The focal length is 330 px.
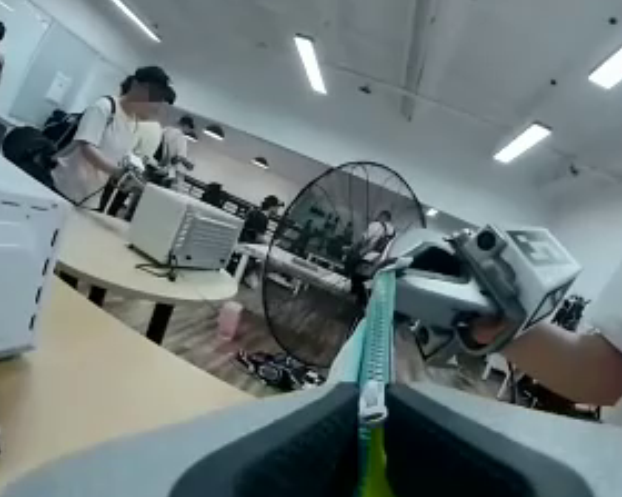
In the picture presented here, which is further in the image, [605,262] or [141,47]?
[141,47]

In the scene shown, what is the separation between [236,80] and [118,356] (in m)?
5.790

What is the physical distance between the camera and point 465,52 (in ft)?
9.923

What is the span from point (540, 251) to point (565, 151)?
4.877m

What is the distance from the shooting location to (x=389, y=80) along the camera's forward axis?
15.353 feet

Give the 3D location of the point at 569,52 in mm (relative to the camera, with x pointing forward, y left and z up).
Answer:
(2177, -2304, 1793)

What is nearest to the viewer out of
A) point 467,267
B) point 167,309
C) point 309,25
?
point 467,267

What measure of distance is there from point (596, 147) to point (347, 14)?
359.7 cm

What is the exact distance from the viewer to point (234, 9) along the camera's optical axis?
4.503m

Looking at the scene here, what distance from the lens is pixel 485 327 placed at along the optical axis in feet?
0.873

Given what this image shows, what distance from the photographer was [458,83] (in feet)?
11.912

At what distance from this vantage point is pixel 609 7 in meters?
1.520

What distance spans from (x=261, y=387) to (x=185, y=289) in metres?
1.384

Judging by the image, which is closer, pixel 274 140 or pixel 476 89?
pixel 476 89

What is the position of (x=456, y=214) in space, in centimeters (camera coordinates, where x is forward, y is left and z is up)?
(484.0, -224.4, 52.2)

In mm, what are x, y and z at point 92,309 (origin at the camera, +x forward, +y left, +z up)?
(741, 514, -147)

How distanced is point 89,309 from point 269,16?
16.490 feet

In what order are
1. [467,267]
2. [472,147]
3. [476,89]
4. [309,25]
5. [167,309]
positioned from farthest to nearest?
[472,147] → [309,25] → [476,89] → [167,309] → [467,267]

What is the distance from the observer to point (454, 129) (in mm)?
4769

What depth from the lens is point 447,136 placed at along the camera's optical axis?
489.6 cm

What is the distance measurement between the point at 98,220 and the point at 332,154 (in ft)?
13.989

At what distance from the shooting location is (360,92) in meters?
5.166

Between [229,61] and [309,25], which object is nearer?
[309,25]
